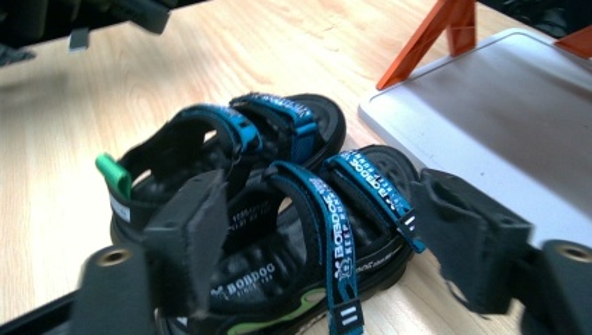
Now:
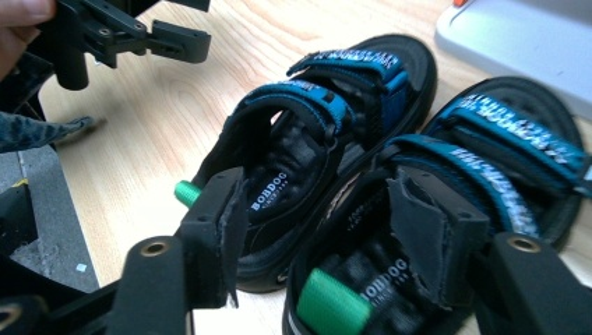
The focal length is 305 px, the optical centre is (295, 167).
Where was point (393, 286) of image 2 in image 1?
[258, 283]
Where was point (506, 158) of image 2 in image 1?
[360, 199]
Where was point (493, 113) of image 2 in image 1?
[359, 165]
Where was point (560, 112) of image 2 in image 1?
[412, 179]
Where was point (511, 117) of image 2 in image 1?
[371, 171]
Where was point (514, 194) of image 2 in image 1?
[342, 216]
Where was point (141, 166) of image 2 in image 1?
[81, 149]
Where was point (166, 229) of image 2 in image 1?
[85, 208]
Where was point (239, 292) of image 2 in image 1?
hidden
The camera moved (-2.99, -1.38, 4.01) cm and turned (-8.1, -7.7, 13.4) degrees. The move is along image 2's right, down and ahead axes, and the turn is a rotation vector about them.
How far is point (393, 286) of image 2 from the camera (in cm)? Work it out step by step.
Same point in image 1: (258, 283)
Lens distortion: small
Without the rotation = (258, 283) rotated by (8.1, 7.7, -13.4) degrees = (321, 236)
Parallax in x = 321 - 393 = -72 px
Pixels from centre = 321 - 295 = 26 px
Depth = (focal length · move right - pixels from centre · move ahead) / parallax = (305 · (-2.99) - 26 · 4.01) / (-72) = (-911.95 - 104.26) / (-72) = -1016.21 / (-72) = 14.1 cm
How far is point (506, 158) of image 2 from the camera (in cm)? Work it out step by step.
Same point in image 1: (360, 199)
Lens distortion: small
Without the rotation = (360, 199) rotated by (8.1, 7.7, -13.4) degrees = (405, 135)
Parallax in x = 405 - 506 = -101 px
Pixels from centre = 405 - 295 = 110 px
Depth = (focal length · move right - pixels from centre · move ahead) / parallax = (305 · (-2.99) - 110 · 4.01) / (-101) = (-911.95 - 441.1) / (-101) = -1353.05 / (-101) = 13.4 cm
